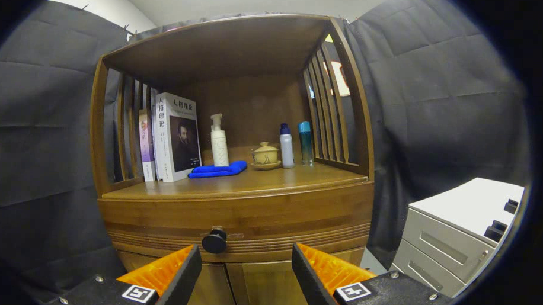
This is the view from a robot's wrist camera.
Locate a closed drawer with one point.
x=239, y=220
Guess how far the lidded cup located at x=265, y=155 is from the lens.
approximately 53.5 cm
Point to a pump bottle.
x=219, y=141
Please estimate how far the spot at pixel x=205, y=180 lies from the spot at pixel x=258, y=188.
approximately 17.2 cm
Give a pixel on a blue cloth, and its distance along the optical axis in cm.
x=217, y=170, 48.8 cm
